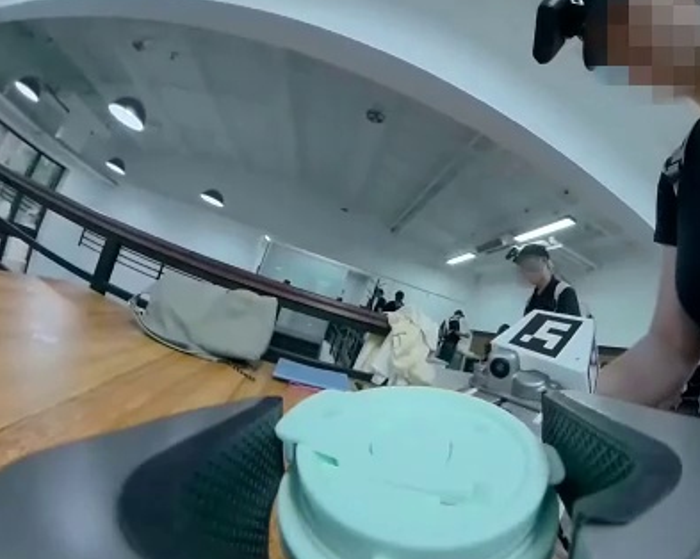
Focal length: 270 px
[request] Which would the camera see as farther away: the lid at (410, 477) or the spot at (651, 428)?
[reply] the lid at (410, 477)
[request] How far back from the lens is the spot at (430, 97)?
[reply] 1199 mm
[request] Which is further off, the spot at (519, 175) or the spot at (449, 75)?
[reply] the spot at (519, 175)
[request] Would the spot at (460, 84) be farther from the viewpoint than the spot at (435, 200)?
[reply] no
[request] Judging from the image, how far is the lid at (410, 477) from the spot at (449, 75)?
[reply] 1554 mm
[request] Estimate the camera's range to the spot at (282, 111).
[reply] 3566 mm
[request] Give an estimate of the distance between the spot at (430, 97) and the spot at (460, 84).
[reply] 175 mm
